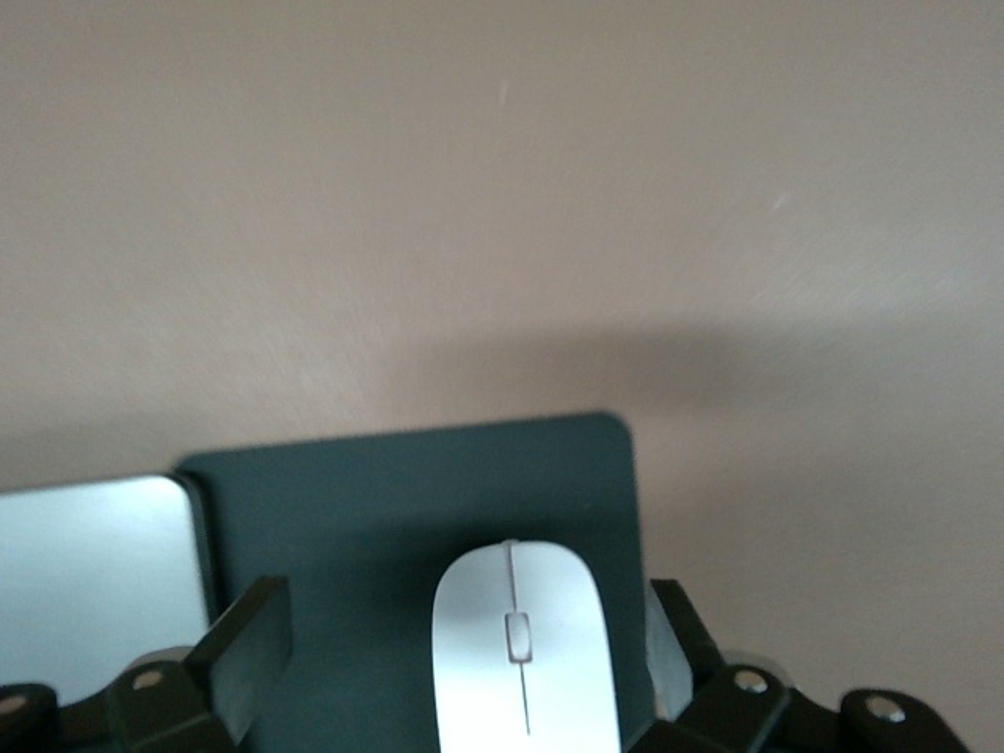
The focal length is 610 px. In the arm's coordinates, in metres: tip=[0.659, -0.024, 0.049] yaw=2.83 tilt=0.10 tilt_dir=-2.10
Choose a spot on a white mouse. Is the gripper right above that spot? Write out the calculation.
White mouse: pixel (521, 651)
Spot straight below the gripper: (473, 572)
Error right in the image ≈ 0.016 m
Error up in the image ≈ -0.025 m
Image right, in the arm's axes = (cos(yaw), sin(yaw)) = (cos(2.83), sin(2.83)) = (-0.952, 0.307)
Image up, in the arm's axes = (-sin(yaw), cos(yaw)) = (-0.307, -0.952)
Move = error right × image right + error up × image up = 0.016 × (-0.952, 0.307) + (-0.025) × (-0.307, -0.952) = (-0.008, 0.029) m
Goal = tip + move = (0.659, -0.024) + (-0.008, 0.029) = (0.651, 0.005) m
Distance to move = √((-0.008)² + 0.029²) = 0.030 m
Lined up (within 0.02 m)? 0.030 ≥ 0.02, so no
